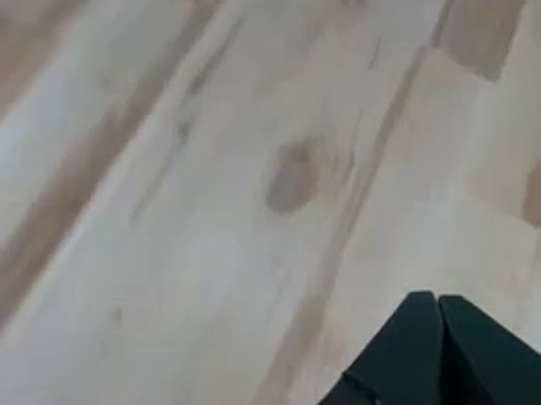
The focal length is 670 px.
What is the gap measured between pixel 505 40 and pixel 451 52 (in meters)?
0.035

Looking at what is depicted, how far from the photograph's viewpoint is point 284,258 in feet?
0.884

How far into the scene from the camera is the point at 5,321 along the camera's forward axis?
0.241 m

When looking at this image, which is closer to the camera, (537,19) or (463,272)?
(463,272)

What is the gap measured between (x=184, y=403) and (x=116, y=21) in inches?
6.33

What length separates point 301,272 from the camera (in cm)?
26.8

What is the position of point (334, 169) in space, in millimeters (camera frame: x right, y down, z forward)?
(28, -14, 289)

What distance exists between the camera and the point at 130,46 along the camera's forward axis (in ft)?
0.956

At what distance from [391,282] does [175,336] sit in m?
0.089

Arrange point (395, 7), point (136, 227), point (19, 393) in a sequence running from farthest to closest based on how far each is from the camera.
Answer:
point (395, 7), point (136, 227), point (19, 393)

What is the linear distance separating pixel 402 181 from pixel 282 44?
0.083 metres

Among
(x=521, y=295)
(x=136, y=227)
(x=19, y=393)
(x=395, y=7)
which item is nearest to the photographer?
(x=19, y=393)

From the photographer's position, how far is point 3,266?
0.814ft

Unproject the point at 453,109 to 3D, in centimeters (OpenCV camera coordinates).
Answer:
(8.9, -4.5, 31.4)

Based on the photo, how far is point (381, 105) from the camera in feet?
1.004

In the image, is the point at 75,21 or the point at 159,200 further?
the point at 75,21

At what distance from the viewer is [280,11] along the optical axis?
0.314 m

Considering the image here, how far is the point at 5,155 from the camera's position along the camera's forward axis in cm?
26.4

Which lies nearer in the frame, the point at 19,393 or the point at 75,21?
the point at 19,393

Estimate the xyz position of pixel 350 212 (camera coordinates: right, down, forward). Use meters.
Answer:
(0.035, 0.004, 0.282)

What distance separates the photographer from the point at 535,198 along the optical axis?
0.305m

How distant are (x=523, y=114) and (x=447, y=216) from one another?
0.077m

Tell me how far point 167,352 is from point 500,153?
7.04 inches
